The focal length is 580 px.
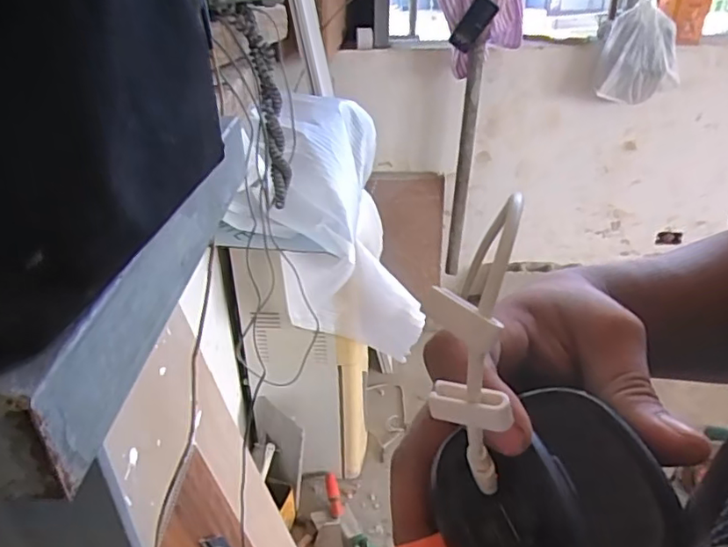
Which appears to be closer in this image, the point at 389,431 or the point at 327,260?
the point at 327,260

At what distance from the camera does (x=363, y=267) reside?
1263 millimetres

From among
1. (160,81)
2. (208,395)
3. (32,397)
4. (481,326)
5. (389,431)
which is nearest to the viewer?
(481,326)

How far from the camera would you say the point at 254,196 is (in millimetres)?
1178

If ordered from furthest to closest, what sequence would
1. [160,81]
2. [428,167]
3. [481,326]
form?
[428,167], [160,81], [481,326]

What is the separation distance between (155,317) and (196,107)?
109mm

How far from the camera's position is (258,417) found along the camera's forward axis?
1446mm

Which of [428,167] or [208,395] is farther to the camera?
[428,167]

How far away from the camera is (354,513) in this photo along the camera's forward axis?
5.081ft

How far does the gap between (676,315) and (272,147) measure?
1.784 ft

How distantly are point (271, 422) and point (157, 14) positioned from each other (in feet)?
4.26

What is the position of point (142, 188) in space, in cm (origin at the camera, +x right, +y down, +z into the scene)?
(-9.1, -3.5, 23.8)

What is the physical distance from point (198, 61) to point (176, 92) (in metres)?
0.03

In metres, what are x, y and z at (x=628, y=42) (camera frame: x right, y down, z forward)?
(0.794, -0.692, 1.766)

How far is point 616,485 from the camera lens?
0.616ft

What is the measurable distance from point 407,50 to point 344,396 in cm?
115.1

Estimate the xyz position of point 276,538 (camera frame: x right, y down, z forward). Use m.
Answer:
(-0.193, 0.581, 1.258)

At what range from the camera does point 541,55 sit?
1.84 meters

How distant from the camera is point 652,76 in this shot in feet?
6.06

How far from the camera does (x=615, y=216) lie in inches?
85.22

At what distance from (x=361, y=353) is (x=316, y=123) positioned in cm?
58.2

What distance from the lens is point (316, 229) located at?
1150 millimetres
